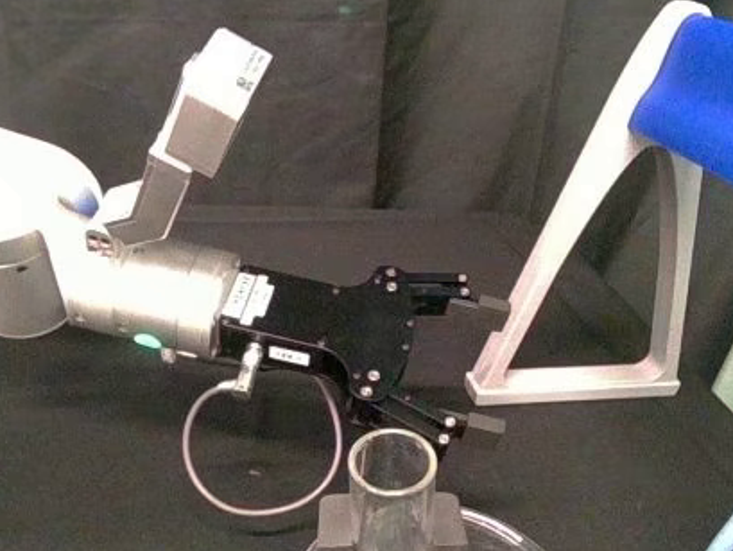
[request] How far away does the point at <637, 113> sit from the point where this was shot?
(a) 0.218 meters
(b) 0.422 meters
[reply] b
[request] Based on this photo, what's the distance between the test tube @ <393, 530> and the point at <443, 58>?
(a) 0.436 meters
(b) 0.681 meters
(c) 0.279 meters
[reply] b
[request] Depth estimate for the test tube @ <393, 530>, please.
(a) 0.230 meters
(b) 0.135 meters
[reply] b
[request] I want to know how far the point at <474, 306> is from the point at <43, 137>.
(a) 1.784 meters
(b) 0.558 meters
(c) 0.998 meters
[reply] b
[request] Does the camera see the point at <43, 137> at a greater distance than the point at <34, 514>?
(a) Yes
(b) No
[reply] a
[request] Check whether the distance from the camera to the point at <163, 103> exceeds 2 meters.
(a) Yes
(b) No
[reply] b
